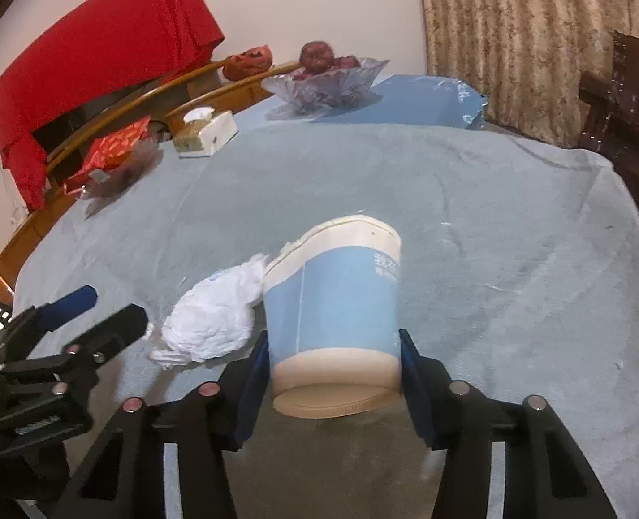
closer: the spot at pixel column 558, row 228 or the spot at pixel column 269, row 282: the spot at pixel column 269, row 282
foreground pick, the spot at pixel column 388, row 281 vs the spot at pixel column 458, row 406: the spot at pixel column 458, row 406
the spot at pixel column 442, row 348 z distance from camera: 129 millimeters
the spot at pixel column 512, row 77 camera range: 1232 millimeters
the spot at pixel column 519, row 261 range from camera: 152 millimeters
straight-line distance the spot at pixel column 519, row 261 to the spot at pixel column 269, row 282: 161 millimeters
estimated 3D distance, the spot at pixel column 558, row 228 to the spot at pixel column 512, row 77: 1998 millimeters
